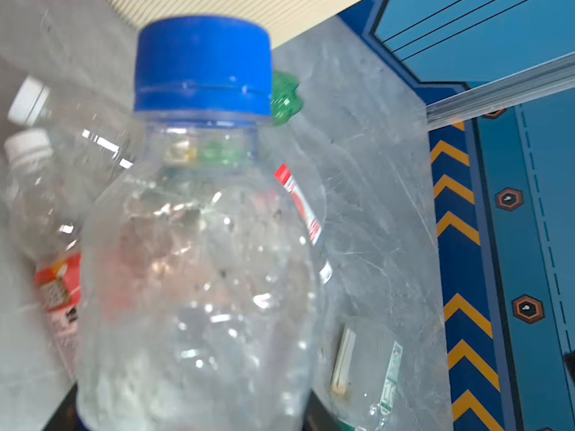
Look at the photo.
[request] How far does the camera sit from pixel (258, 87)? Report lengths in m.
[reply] 0.076m
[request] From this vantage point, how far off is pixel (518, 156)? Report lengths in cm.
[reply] 86.7cm
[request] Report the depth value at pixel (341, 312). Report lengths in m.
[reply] 0.545m
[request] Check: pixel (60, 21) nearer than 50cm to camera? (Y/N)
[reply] Y
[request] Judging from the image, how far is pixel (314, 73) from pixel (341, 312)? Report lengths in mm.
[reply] 341mm
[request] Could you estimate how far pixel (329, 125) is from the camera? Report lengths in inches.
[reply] 23.6in
